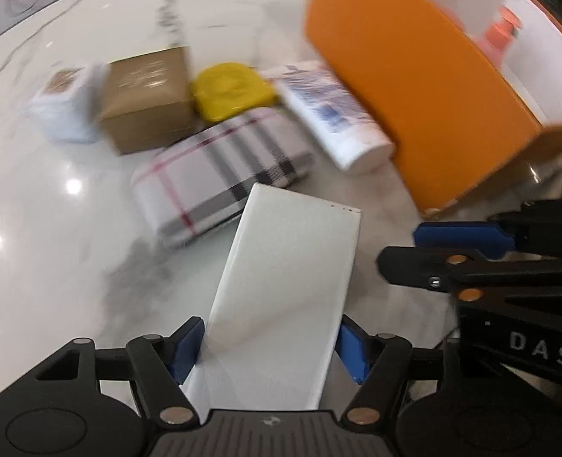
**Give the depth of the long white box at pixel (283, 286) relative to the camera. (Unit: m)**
0.137 metres

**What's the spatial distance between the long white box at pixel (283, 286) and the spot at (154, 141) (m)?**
0.136 metres

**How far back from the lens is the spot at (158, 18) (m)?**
0.262 metres

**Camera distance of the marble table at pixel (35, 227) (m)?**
0.175 metres

